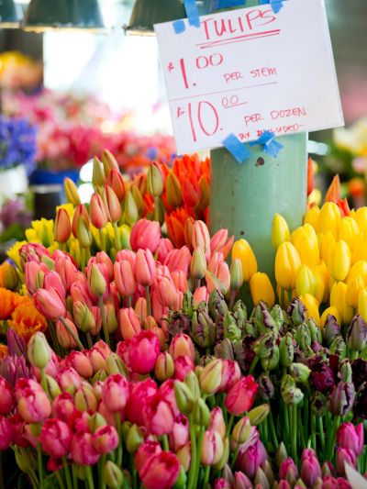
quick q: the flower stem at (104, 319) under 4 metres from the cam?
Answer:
yes
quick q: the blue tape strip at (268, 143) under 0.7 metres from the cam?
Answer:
no
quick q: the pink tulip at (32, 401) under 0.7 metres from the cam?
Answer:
no
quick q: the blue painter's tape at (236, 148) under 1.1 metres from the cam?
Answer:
no
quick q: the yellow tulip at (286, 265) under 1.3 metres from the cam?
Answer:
no
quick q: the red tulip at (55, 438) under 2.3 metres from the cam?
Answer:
yes
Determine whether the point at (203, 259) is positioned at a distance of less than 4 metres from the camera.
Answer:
yes
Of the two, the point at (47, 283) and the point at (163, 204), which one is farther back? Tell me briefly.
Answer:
The farther one is the point at (163, 204).
